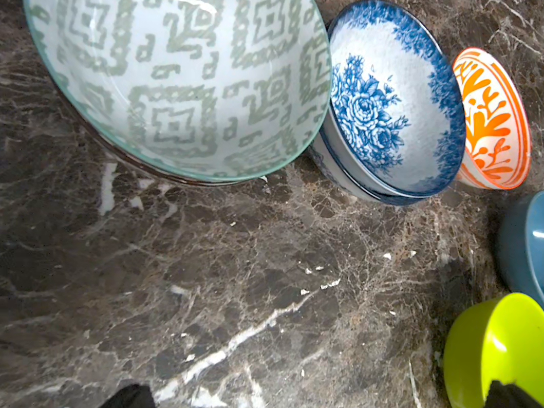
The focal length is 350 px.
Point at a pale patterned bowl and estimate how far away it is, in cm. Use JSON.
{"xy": [175, 24], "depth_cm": 17.4}
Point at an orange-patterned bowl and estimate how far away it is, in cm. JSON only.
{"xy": [498, 129], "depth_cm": 30.7}
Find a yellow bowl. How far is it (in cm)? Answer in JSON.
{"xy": [501, 345], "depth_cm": 30.0}
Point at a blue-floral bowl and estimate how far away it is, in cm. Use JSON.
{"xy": [398, 112], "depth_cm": 25.7}
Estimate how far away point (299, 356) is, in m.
0.21
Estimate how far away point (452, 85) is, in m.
0.24
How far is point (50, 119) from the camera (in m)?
0.17
